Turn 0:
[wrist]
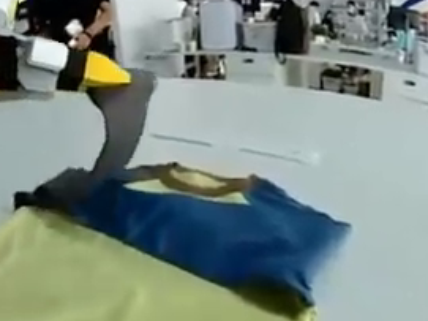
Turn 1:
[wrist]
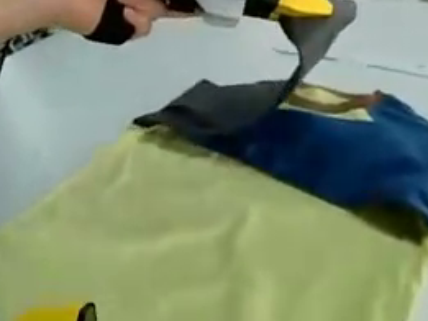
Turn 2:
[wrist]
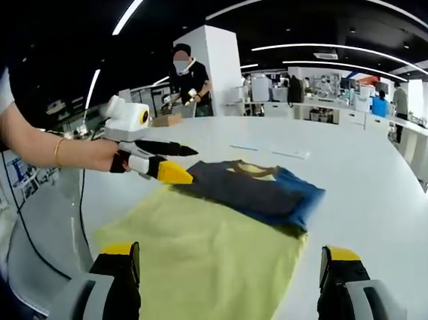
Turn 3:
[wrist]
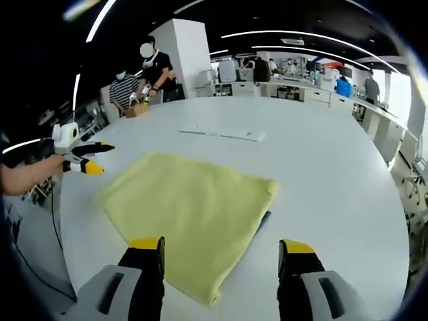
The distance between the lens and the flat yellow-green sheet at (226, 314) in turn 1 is 193 millimetres.
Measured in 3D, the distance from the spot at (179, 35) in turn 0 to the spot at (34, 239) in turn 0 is 2666 millimetres.
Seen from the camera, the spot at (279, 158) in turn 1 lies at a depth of 309 millimetres.
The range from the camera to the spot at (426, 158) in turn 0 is 528 millimetres.
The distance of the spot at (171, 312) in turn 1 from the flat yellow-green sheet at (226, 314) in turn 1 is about 36 millimetres.
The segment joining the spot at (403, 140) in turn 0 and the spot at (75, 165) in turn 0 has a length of 632 millimetres.
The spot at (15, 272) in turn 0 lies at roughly 263 millimetres from the camera.
